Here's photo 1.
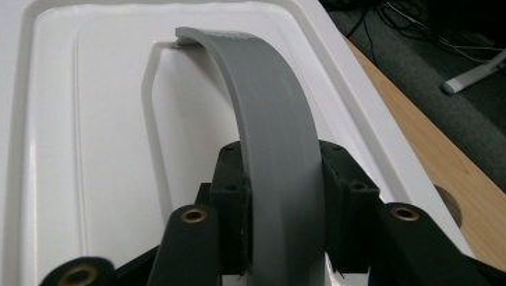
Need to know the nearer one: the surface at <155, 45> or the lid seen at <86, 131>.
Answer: The lid seen at <86, 131>.
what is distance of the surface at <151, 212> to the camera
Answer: 0.179 meters.
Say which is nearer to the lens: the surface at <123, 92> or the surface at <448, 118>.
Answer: The surface at <123, 92>.
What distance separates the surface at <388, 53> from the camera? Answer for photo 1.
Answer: 1.480 meters.
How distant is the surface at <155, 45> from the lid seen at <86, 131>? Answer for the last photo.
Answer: 0.093 meters.
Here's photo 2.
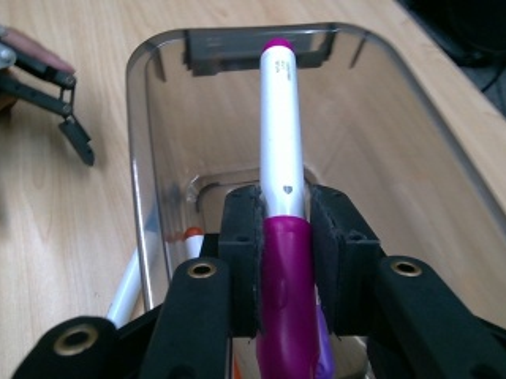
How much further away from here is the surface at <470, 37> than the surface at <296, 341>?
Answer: 1.299 meters.
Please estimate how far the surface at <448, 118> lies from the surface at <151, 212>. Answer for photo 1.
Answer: 1.485 meters.
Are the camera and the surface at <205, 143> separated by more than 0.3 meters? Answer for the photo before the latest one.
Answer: No.
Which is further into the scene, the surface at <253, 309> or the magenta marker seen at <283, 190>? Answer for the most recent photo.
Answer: The magenta marker seen at <283, 190>.
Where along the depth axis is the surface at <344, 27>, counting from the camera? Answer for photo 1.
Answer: 1.515 meters.
